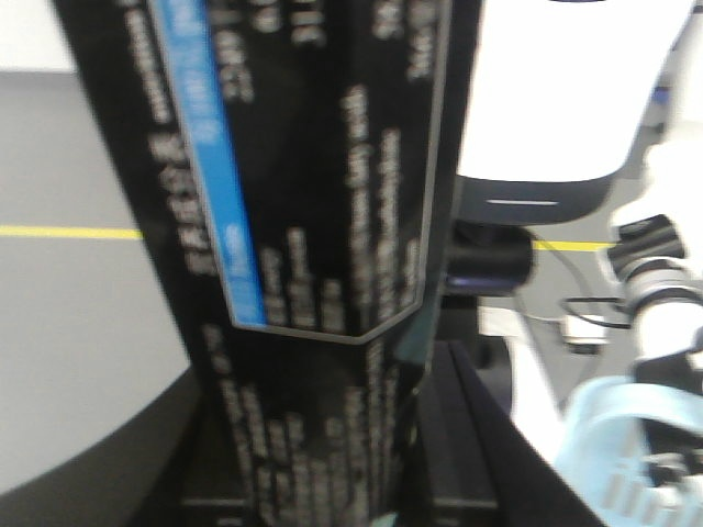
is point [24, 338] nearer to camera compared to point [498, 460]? No
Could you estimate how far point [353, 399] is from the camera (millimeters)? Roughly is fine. 67 millimeters
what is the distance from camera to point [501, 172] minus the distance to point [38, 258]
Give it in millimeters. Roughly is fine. -1234 millimeters
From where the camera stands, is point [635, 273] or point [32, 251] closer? Point [635, 273]
